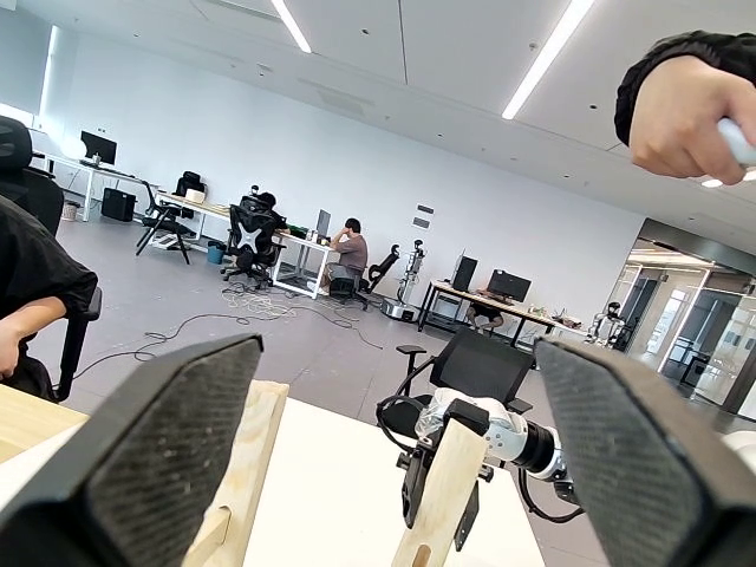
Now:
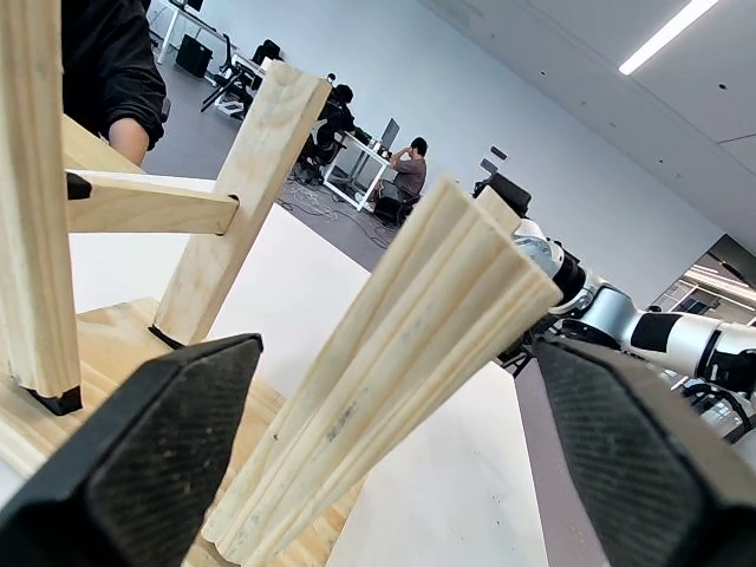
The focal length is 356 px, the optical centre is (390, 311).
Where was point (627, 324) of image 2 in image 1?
hidden
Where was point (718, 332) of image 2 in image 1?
hidden
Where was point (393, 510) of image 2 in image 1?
out of view
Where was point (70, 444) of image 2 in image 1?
on the gripper
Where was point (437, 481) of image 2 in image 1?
out of view
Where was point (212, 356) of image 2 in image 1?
on the gripper
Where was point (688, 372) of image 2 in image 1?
hidden
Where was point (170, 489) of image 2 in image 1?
on the gripper
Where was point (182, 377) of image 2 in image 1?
on the gripper
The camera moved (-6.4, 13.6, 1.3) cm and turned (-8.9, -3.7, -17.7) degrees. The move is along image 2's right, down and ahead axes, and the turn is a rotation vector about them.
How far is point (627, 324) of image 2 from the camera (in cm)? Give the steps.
In image 1: hidden, so can't triangulate
Depth: about 40.6 cm
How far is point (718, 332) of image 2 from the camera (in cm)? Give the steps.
In image 1: hidden, so can't triangulate
Depth: about 36.0 cm
